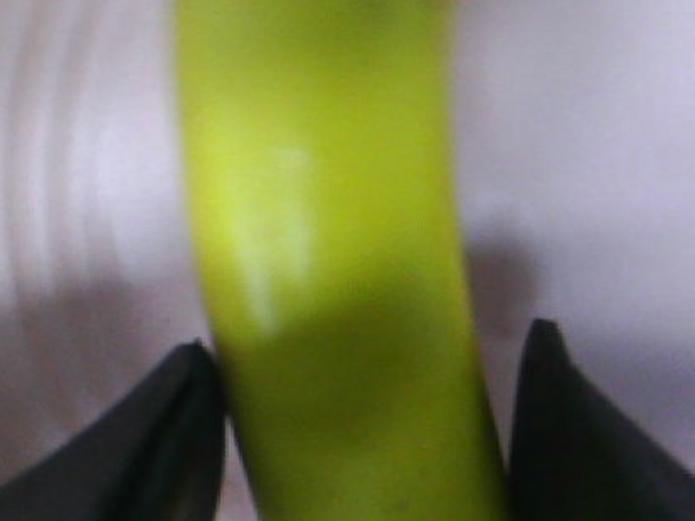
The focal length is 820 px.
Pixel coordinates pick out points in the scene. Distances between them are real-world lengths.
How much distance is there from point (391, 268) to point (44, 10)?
0.224 feet

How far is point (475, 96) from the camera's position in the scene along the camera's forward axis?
13.8 centimetres

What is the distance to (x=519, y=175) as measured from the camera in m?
0.139

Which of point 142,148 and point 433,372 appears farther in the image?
point 142,148

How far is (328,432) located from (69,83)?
0.069 m

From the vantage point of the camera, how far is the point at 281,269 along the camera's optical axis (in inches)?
4.13

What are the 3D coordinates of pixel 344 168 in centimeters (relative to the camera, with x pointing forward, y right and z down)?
(10.3, 0.0, -1.1)

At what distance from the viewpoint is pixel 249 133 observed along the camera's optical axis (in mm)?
105

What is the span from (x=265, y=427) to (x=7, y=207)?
0.053 metres

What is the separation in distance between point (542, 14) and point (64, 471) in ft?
0.332

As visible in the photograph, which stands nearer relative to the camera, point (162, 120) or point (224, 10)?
point (224, 10)

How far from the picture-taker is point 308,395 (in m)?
0.107

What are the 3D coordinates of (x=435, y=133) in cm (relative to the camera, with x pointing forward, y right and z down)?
(10.9, 1.2, -1.7)

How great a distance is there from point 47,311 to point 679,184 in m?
0.106

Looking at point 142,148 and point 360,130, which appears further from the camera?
point 142,148

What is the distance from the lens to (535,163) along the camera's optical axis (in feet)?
0.457

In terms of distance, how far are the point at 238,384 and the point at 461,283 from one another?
0.109 ft

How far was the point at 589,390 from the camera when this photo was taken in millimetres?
104

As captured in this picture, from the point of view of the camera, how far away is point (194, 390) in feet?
0.343

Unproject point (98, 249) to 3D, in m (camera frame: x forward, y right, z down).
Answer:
(0.134, -0.040, -0.002)

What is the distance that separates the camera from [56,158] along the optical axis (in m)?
0.132
